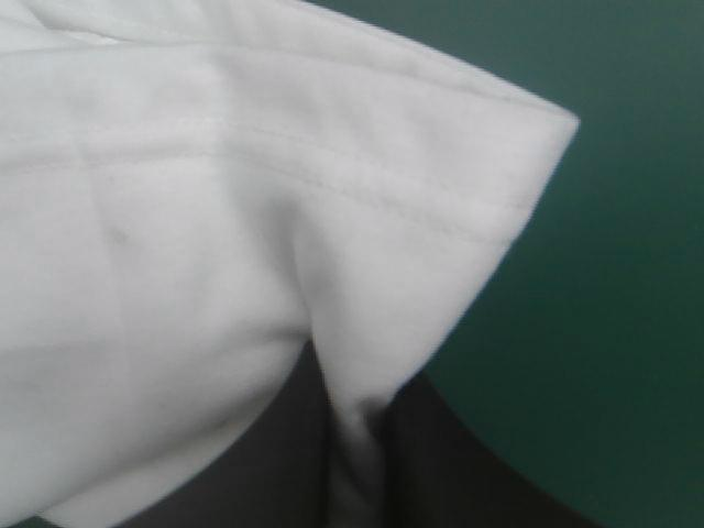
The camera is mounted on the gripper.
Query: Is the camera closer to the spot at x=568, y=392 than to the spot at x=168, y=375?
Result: no
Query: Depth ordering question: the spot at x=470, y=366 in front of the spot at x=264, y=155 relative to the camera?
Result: no
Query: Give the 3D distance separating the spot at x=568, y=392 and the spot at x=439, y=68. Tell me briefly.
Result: Somewhere around 10.9 cm.
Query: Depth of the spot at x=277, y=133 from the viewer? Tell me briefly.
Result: 13.0 cm or so.
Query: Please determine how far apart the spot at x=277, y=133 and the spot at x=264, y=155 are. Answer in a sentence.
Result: It's about 0.6 cm.
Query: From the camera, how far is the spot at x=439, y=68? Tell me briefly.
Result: Roughly 13.3 cm from the viewpoint.
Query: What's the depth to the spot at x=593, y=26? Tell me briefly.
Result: Close to 14.1 cm.
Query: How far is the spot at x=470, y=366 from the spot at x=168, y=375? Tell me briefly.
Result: Around 8.9 cm, point to point.
